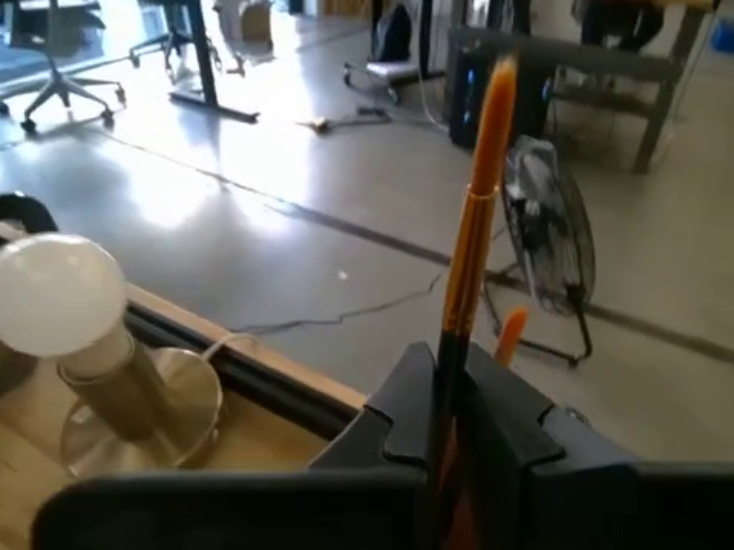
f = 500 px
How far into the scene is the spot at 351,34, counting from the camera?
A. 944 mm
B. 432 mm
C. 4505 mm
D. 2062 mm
C
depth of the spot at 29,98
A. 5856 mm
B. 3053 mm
B
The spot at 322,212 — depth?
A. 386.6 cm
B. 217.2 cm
B
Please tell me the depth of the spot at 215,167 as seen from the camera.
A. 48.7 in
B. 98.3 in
B
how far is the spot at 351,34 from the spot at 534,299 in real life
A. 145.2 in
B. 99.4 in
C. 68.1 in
A
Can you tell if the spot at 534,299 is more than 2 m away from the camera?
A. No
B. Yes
A
